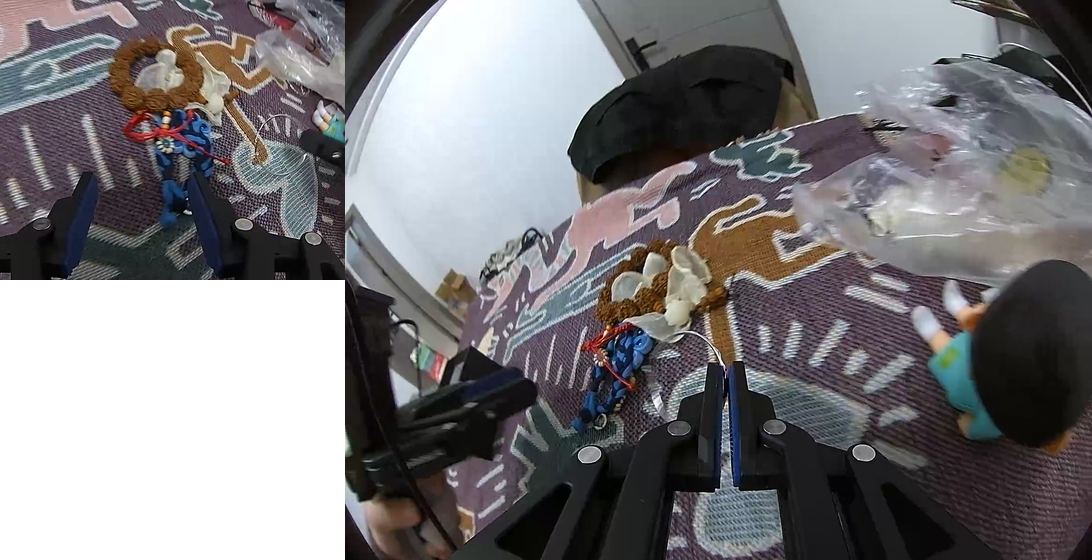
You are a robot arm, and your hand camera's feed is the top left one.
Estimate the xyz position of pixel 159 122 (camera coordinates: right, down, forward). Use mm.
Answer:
(-10, -13, 189)

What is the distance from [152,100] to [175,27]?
0.14 m

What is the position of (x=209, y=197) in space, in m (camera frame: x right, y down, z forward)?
(0.016, 0.024, 0.098)

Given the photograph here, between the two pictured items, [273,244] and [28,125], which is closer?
[273,244]

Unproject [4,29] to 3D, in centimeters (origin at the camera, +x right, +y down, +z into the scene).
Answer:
(-17.7, -11.6, 19.4)

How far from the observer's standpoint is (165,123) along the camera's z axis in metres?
0.18

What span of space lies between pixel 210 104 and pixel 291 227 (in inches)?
5.35

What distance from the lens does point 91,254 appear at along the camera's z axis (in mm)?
135

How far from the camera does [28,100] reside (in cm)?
16.9

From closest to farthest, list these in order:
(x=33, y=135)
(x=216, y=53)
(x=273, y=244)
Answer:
(x=273, y=244)
(x=33, y=135)
(x=216, y=53)

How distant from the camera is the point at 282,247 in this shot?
0.232 feet

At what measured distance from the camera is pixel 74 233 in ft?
0.24

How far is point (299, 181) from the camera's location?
8.62 inches

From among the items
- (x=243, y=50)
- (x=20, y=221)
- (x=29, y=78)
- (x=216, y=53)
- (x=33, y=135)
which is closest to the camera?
(x=20, y=221)

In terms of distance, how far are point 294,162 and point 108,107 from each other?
0.19 metres

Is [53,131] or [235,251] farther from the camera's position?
[53,131]

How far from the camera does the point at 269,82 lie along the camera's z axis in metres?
0.28

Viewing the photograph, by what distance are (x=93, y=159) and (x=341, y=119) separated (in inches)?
11.56

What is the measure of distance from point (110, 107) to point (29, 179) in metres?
0.09

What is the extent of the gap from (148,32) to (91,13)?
0.244 feet

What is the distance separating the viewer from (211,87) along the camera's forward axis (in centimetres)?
21.8

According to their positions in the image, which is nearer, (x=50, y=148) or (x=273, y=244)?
(x=273, y=244)

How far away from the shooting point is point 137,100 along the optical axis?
0.602ft
